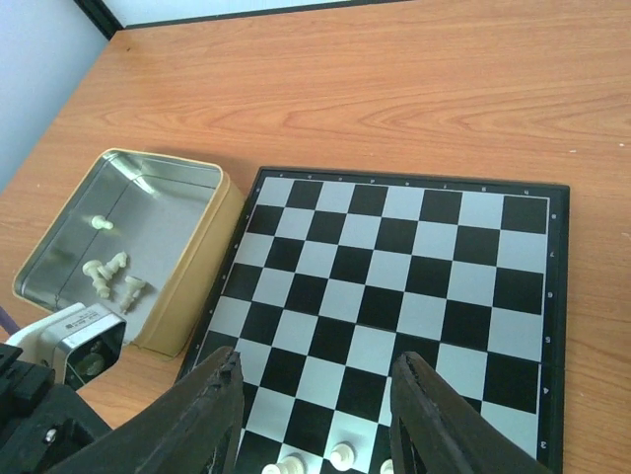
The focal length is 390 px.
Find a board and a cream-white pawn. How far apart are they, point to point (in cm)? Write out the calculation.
Board: at (351, 271), depth ≈ 32.2 cm
Cream-white pawn: at (91, 267), depth ≈ 40.5 cm
Gap across the image ≈ 26.7 cm
Depth gap = 40.5 − 32.2 = 8.3 cm
Total distance = √(gap across the image² + depth gap²) = √(26.7² + 8.3²) = 28.0 cm
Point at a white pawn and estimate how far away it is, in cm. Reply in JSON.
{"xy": [342, 454], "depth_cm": 25.3}
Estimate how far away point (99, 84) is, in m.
0.62
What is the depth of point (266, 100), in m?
0.48
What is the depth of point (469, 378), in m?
0.26
